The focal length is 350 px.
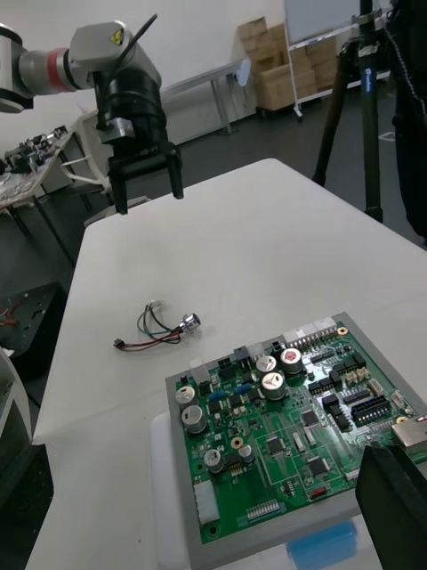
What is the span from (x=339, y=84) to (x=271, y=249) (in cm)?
69.5

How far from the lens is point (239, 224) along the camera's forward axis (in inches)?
35.60

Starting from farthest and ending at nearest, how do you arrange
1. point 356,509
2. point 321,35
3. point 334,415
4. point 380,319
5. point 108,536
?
point 321,35, point 380,319, point 108,536, point 334,415, point 356,509

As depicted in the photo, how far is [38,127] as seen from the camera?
15.483 ft

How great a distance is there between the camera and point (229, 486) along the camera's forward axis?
0.250 m

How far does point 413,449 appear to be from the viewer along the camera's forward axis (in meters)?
0.228

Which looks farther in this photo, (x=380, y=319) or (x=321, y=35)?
(x=321, y=35)

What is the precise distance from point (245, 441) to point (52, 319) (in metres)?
2.010

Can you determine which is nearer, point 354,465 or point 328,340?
point 354,465

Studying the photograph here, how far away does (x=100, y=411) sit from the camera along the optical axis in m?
0.526

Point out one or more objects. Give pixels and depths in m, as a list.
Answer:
- board (294, 419): 0.277 m
- harness (189, 323): 0.602 m

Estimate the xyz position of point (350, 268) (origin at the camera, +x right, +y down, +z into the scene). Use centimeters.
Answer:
(25.5, -3.1, 62.6)

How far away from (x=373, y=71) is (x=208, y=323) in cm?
84.6

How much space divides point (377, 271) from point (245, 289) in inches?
9.25

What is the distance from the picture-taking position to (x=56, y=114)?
467.6 cm

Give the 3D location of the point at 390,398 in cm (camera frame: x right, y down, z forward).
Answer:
(14.0, 8.6, 26.6)

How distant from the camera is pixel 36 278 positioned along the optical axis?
277.2 centimetres

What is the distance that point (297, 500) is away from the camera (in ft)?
0.758
